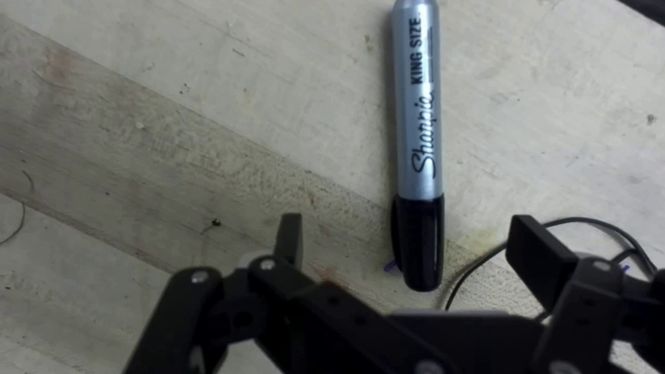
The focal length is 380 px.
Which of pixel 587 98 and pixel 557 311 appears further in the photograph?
pixel 587 98

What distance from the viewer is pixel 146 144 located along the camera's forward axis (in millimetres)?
204

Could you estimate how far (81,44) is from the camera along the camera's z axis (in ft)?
0.634

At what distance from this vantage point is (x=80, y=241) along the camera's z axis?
0.220 metres

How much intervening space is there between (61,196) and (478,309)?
0.793 feet

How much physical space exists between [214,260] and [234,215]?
3.0 centimetres

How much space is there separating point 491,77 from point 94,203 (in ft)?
0.721

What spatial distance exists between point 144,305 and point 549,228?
0.763 ft

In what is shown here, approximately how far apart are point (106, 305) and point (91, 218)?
0.055m

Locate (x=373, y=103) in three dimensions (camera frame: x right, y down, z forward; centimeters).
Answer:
(2.1, -4.2, 19.1)

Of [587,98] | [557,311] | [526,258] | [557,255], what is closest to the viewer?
[557,311]

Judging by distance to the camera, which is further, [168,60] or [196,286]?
[168,60]

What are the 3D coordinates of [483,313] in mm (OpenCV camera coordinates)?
(40, 33, 100)

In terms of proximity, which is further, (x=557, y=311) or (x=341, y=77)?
(x=341, y=77)

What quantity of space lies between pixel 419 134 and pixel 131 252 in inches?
6.81

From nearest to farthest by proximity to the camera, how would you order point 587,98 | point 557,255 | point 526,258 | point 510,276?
point 557,255 < point 526,258 < point 587,98 < point 510,276

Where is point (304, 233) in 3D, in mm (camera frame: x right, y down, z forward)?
(-16, 25, 210)

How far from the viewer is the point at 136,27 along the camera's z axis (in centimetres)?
18.9

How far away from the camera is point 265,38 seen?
0.612ft

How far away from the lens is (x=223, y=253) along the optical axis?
0.216 metres

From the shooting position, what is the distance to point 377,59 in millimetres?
186

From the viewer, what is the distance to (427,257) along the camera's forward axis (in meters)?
0.188

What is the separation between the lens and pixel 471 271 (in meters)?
0.206
